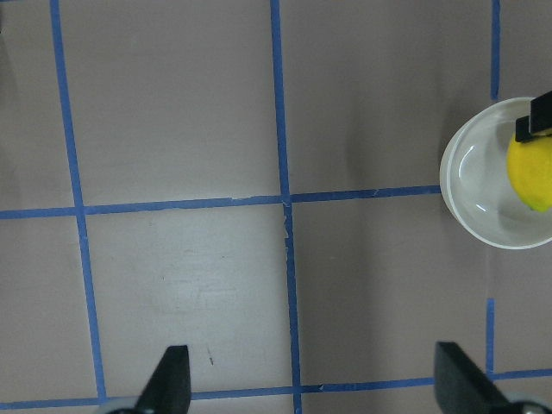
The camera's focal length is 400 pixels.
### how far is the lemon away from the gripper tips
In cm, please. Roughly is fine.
32

